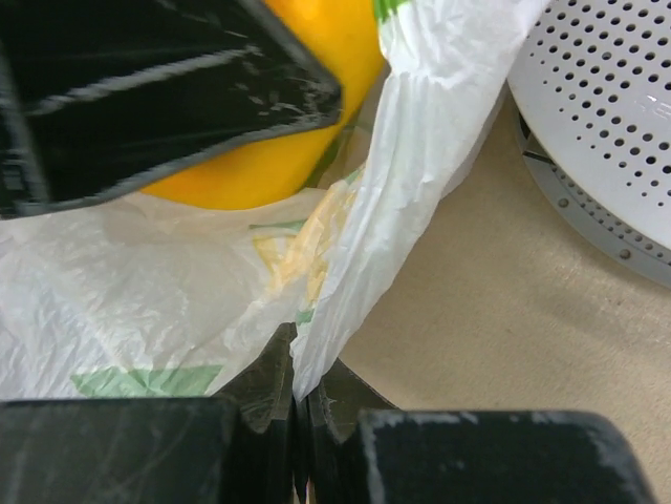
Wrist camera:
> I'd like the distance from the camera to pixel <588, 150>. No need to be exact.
14 centimetres.
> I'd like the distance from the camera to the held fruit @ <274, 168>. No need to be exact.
15 centimetres.
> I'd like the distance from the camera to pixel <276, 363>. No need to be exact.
10 centimetres.
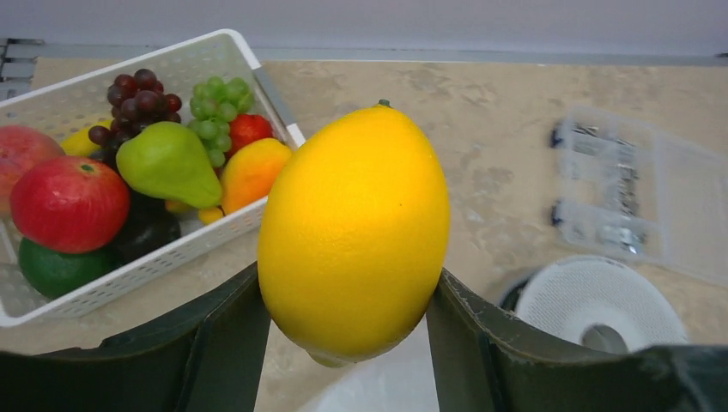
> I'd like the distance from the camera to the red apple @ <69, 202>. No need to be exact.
28 centimetres.
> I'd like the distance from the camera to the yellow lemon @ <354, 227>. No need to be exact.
10 centimetres.
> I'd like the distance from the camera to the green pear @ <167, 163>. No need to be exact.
32 centimetres.
